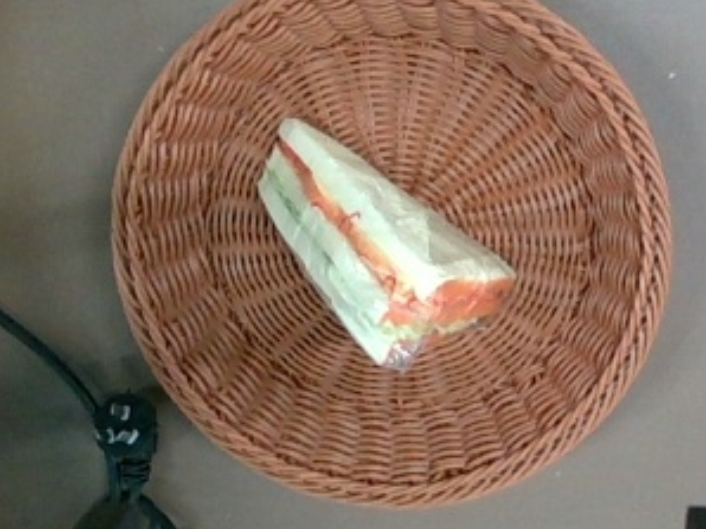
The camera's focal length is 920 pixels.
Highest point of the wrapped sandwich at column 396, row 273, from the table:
5 inches
